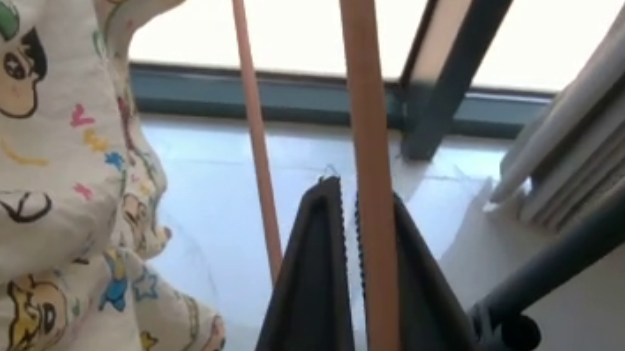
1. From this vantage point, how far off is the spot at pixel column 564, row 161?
1143 millimetres.
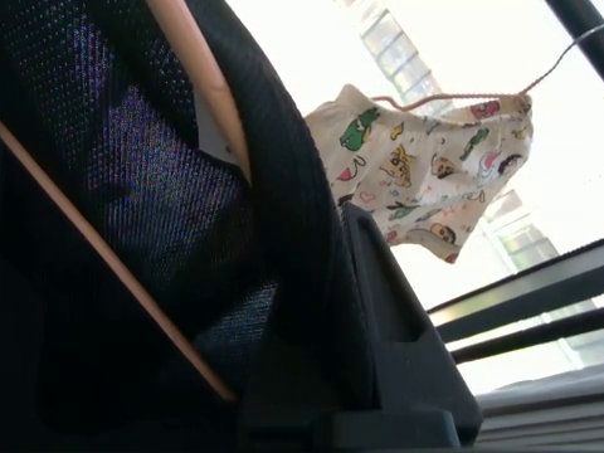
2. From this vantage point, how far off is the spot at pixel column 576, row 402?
926 millimetres.
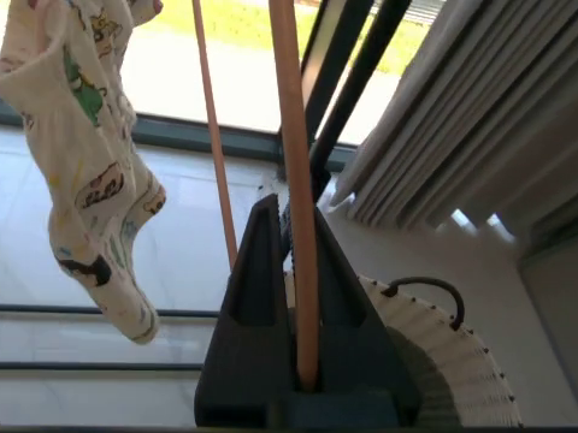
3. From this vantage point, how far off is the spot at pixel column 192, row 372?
989 millimetres.
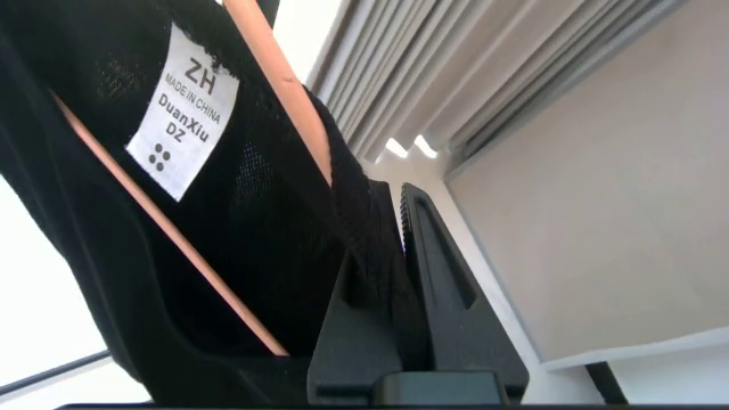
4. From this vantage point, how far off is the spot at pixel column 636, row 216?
933 millimetres.
